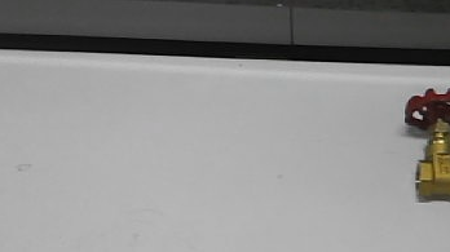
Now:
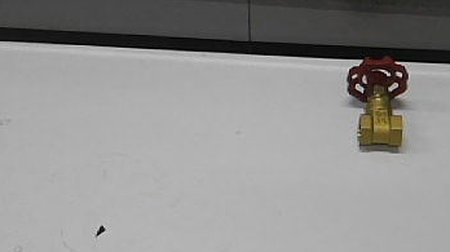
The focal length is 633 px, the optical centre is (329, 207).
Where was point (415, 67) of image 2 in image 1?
out of view
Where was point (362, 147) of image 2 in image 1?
[421, 198]
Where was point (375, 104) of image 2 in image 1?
[437, 147]
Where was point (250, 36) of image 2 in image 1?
[292, 41]
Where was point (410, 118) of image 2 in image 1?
out of view
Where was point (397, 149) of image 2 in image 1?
out of view
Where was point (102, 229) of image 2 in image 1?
out of view
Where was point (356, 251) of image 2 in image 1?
out of view
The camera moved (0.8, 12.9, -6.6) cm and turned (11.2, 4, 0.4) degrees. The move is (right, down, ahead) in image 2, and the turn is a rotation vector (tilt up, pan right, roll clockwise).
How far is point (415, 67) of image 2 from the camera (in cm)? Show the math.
In image 1: out of view, so can't triangulate
Depth by eye: about 59.7 cm
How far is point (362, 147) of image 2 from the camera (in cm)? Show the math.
In image 1: (421, 198)
Lens distortion: small
Corrected for the turn = (421, 198) rotated by (-11.2, -4, -0.4) degrees = (378, 322)
Disparity in y = 322 - 147 = 175 px
Pixels from centre = 322 - 207 = 115 px
Depth = (focal length * move down - pixels from centre * move ahead) / disparity = (633 * 12.9 - 115 * (-6.6)) / 175 = (8165.7 - (-759)) / 175 = 8924.7 / 175 = 51.0 cm
